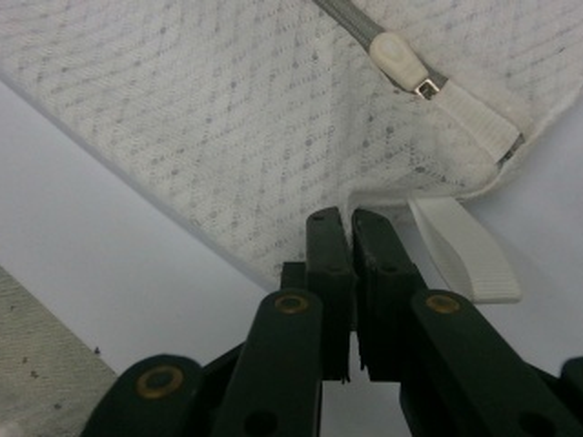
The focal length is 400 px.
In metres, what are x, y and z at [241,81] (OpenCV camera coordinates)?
(-0.016, -0.044, 0.127)

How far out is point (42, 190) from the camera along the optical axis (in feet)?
0.429

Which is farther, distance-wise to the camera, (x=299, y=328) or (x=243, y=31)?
(x=243, y=31)

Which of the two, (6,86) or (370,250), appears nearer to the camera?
(370,250)

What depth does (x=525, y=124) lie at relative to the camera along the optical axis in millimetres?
118

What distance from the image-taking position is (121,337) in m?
0.127

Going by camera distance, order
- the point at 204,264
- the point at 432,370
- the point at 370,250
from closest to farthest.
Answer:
the point at 432,370 < the point at 370,250 < the point at 204,264

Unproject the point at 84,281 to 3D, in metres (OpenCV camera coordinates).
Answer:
(-0.065, 0.020, 0.129)

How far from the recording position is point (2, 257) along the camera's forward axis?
0.431 feet

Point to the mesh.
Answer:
(226,117)

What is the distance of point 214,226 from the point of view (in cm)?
12.5

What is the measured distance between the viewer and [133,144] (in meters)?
0.128

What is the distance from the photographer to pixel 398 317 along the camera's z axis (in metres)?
0.074

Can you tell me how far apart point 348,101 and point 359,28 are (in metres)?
0.023

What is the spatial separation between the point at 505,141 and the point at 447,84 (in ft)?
0.082

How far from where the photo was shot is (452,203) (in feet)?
0.313

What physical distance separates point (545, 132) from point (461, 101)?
0.027 metres

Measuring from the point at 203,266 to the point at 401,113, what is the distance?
0.078m
